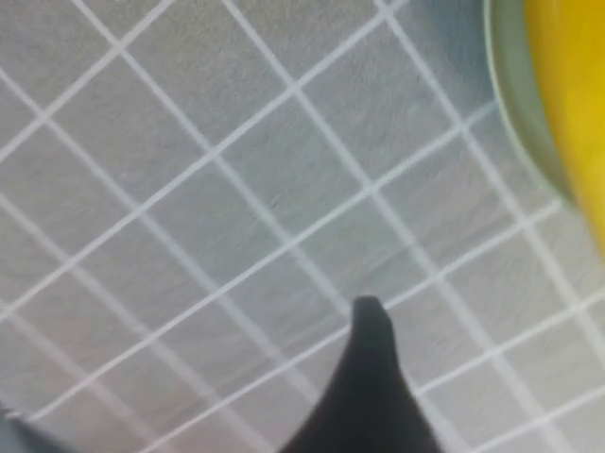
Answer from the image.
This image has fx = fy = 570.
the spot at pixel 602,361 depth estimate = 20.3 cm
